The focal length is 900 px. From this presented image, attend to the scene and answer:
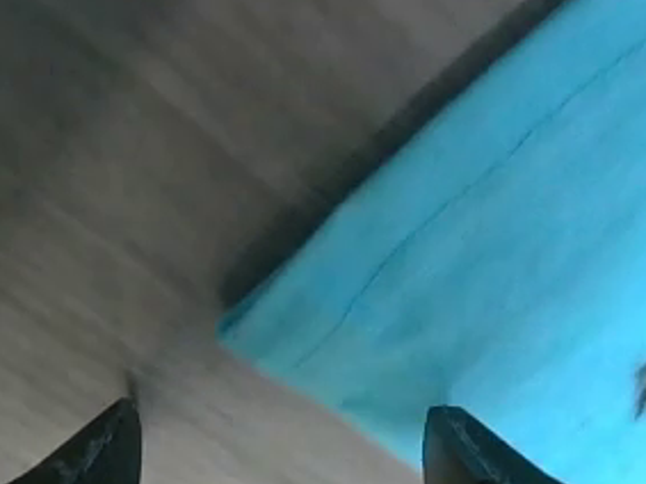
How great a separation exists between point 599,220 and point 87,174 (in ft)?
0.256

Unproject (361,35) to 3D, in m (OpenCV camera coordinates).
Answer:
(0.005, -0.028, 0.125)

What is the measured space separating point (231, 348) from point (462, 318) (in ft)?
0.124

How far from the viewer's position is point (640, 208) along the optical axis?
0.141m

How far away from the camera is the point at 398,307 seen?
14.3 cm

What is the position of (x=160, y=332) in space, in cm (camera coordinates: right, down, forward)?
(-2.6, 1.4, 14.2)

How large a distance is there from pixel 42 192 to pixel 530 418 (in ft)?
0.296

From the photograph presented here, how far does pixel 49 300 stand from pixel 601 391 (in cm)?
9.4

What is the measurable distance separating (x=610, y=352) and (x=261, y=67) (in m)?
0.077

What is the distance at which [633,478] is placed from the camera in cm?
16.5

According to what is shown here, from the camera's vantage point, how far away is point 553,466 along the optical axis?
0.161 meters

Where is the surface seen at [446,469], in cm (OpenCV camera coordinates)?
(1.7, 3.2, 12.5)

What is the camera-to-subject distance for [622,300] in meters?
0.148

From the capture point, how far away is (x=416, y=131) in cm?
13.2

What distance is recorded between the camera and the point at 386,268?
0.460 feet

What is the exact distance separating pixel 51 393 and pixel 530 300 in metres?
0.080

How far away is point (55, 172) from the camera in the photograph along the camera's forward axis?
129 mm

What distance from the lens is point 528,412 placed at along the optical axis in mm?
156
